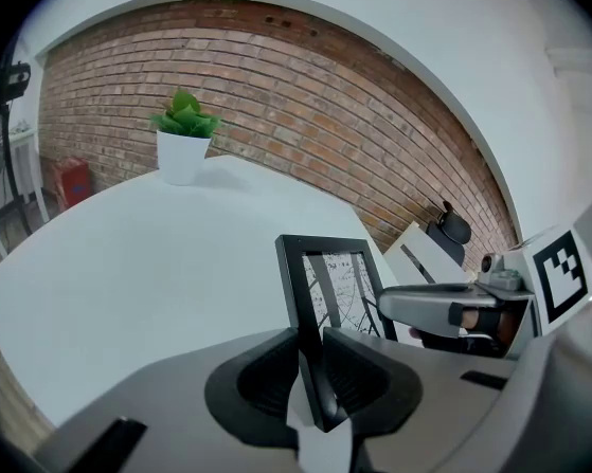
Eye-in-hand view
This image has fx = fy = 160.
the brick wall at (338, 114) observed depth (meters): 0.559
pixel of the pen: No pen in this image.
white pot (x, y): (183, 153)
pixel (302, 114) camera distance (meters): 0.567
